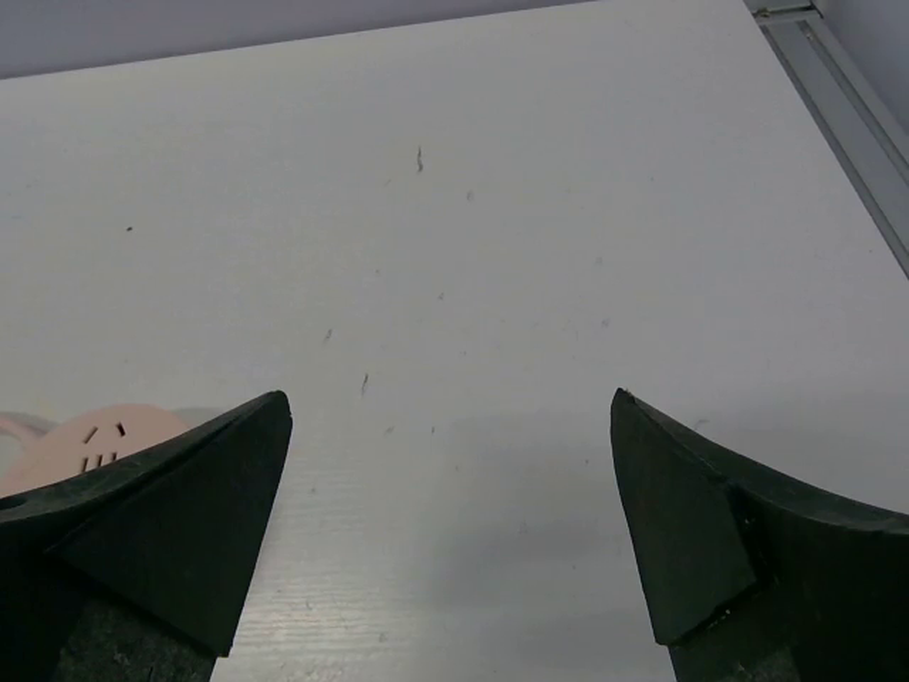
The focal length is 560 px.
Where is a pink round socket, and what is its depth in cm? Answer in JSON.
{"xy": [95, 439], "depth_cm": 23.7}
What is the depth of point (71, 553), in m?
0.070
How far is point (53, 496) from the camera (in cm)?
8.0
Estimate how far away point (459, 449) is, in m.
0.247
